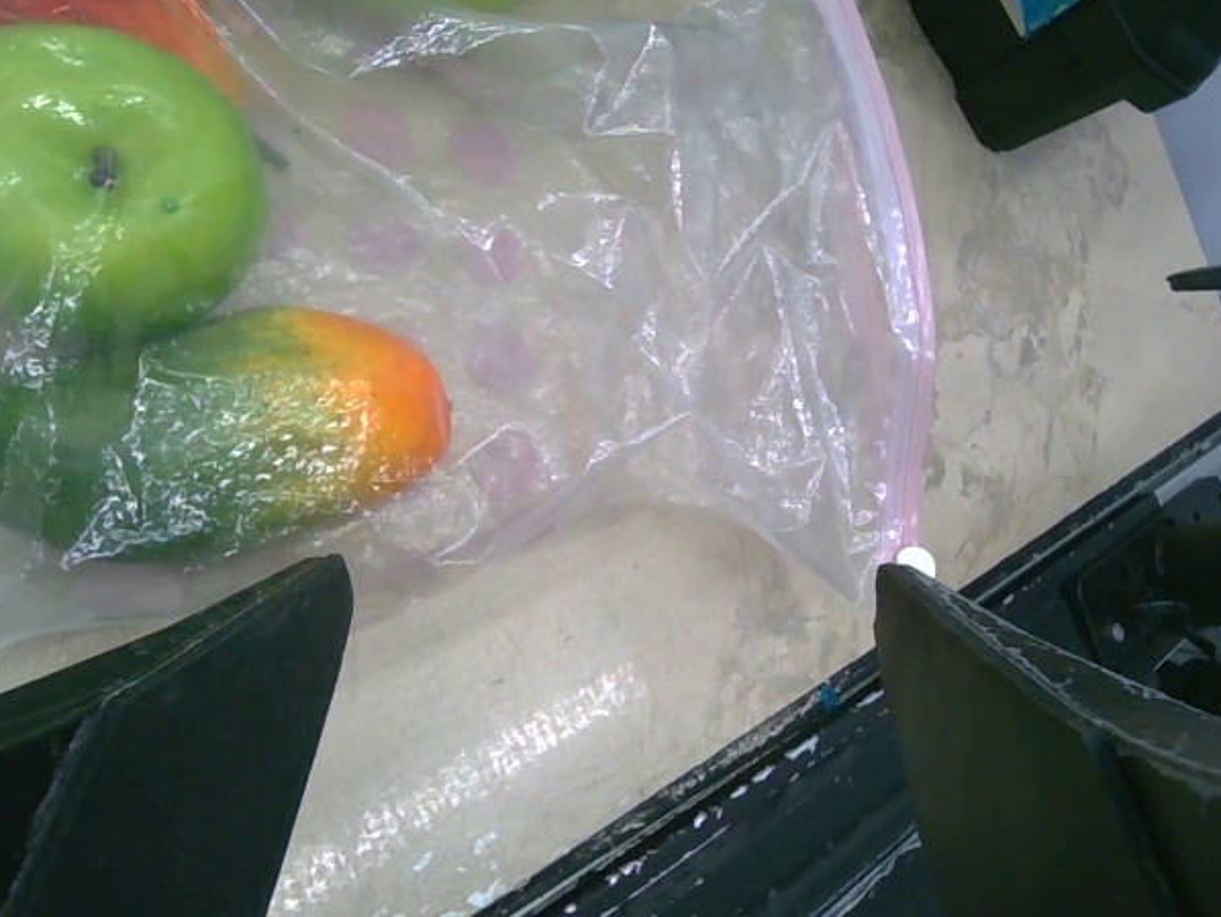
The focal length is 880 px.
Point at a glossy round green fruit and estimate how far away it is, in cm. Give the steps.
Location: (84, 170)
Edge pixels: (6, 306), (165, 54)
Size in pixels = sqrt((165 - 6)**2 + (306 - 54)**2) = 298 px
True size ~ 7.3 cm
Depth = focal length * true size / size in pixels = 880 * 7.3 / 298 = 21.6 cm
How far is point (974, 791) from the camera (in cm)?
10.2
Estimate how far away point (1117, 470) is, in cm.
54.5
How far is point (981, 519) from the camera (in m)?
0.460
